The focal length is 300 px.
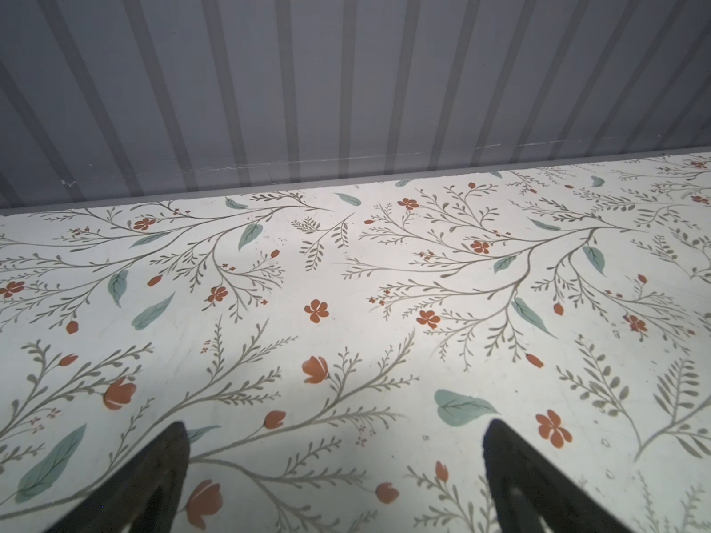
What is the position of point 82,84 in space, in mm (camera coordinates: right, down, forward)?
(-231, -145, 238)

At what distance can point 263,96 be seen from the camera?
28.0 cm

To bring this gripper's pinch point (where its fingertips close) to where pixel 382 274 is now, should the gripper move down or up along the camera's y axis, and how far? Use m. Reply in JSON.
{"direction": "up", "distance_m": 0.045}

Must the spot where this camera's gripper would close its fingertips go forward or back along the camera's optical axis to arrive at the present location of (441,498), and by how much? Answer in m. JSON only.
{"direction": "forward", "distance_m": 0.043}

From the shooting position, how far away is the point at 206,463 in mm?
136

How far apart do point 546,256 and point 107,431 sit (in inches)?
12.20

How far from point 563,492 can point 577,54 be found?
411 millimetres

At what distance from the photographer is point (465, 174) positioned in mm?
340

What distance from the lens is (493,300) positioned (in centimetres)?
21.7

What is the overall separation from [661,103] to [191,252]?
0.567m

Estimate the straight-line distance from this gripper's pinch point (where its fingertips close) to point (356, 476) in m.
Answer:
0.061

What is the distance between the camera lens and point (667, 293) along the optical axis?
0.234m

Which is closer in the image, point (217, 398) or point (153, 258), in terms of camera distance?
point (217, 398)

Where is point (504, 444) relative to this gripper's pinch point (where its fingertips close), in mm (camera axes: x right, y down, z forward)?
(49, -4, -7)

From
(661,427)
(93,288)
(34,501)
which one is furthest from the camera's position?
(93,288)

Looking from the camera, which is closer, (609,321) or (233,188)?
(609,321)

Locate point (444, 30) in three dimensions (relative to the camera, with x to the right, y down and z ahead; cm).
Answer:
(8.2, -20.5, 28.3)

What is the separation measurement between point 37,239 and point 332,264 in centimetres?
24.1

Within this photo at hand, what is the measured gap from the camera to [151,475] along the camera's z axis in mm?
72

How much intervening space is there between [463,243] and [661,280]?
0.476 ft

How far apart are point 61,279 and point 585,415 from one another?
0.341 meters

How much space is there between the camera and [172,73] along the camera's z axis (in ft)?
0.819

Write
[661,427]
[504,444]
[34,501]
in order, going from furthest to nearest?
[661,427]
[34,501]
[504,444]

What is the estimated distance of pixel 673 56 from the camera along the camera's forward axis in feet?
1.181

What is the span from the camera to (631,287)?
0.236 m

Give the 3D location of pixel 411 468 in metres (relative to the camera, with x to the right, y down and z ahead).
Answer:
(0.026, 0.089, 0.143)

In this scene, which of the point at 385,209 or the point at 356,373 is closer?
the point at 356,373
